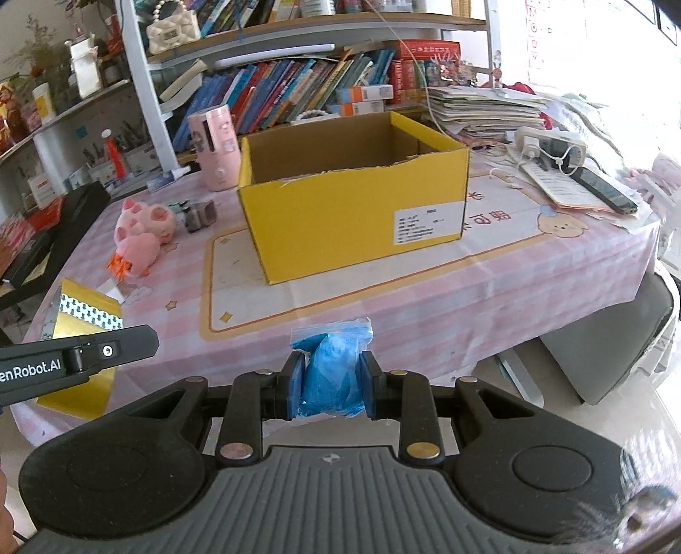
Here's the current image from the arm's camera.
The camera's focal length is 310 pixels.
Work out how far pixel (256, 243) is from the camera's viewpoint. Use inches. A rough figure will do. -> 12 in
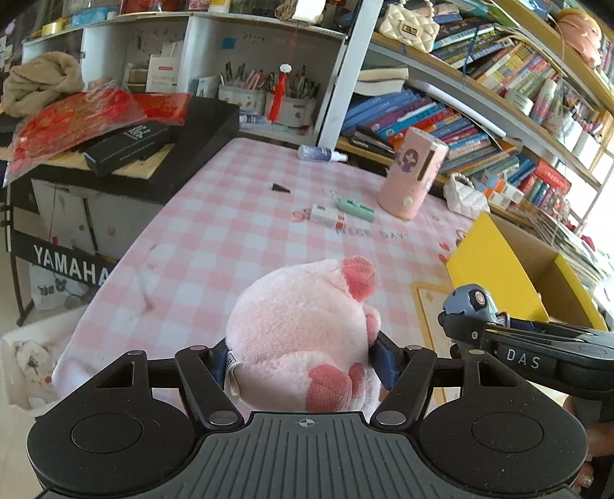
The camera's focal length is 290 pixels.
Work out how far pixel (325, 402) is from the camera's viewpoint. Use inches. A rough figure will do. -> 4 in
